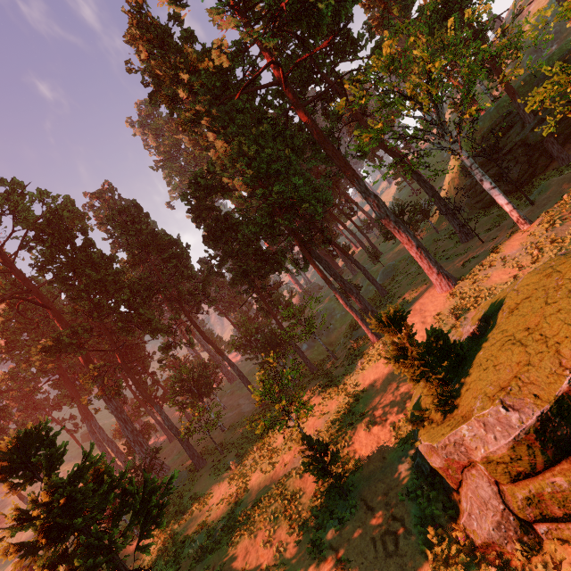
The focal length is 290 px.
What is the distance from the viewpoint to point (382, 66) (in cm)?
1784

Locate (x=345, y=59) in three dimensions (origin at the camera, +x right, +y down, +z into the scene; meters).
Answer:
(6.19, -23.25, 29.34)

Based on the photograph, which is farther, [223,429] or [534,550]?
[223,429]

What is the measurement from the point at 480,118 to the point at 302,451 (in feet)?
132

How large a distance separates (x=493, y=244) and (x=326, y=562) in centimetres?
2285

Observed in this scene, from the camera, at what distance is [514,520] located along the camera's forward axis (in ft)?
24.9

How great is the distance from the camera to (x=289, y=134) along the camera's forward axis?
79.3ft

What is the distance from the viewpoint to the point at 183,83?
82.7ft

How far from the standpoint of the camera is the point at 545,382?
6324mm

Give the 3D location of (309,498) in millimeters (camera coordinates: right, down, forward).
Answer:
(1229, 11057, 14836)

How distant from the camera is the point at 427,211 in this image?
3638 centimetres

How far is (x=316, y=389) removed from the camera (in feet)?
84.0

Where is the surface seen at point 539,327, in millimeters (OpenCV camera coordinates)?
(6206, 1036, 6980)

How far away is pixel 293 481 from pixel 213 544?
5.52 m

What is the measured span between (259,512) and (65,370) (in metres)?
40.4

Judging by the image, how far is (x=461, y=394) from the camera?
8.59 meters

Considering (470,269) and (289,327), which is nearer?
(470,269)

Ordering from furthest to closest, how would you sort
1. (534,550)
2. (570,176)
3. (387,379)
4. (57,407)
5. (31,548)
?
(57,407) → (570,176) → (387,379) → (31,548) → (534,550)

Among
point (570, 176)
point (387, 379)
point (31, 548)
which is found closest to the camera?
point (31, 548)

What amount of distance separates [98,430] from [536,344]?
5146 cm

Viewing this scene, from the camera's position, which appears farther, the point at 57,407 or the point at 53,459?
the point at 57,407

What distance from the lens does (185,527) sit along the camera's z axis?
1994cm

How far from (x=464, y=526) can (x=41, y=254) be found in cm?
3875
